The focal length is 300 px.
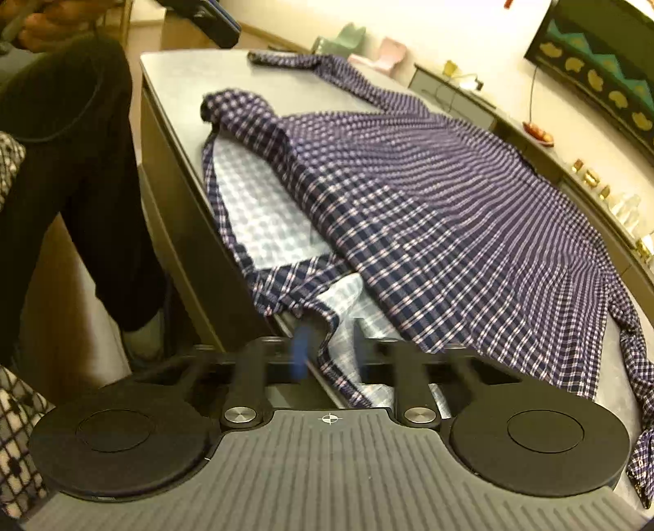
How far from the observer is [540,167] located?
142.8 centimetres

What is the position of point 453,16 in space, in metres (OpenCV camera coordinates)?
(0.894, -1.860, 1.571)

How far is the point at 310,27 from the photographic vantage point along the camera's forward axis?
2587 millimetres

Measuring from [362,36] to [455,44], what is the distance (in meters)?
0.913

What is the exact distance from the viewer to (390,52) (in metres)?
2.039

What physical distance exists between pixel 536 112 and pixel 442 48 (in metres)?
0.865

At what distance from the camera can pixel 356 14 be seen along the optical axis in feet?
7.083

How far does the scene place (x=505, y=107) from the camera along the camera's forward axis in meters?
1.613

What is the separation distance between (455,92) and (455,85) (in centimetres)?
4.8

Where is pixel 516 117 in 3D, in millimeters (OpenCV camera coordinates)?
(1209, -980, 1585)

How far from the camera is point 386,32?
202.6 centimetres

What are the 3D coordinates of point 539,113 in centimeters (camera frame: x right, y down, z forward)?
(132.5, -98.0, 144.9)

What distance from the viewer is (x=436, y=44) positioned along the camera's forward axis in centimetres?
178.2

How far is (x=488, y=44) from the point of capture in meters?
1.496

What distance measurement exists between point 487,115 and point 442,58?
0.756 meters

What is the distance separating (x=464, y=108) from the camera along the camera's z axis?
61.43 inches
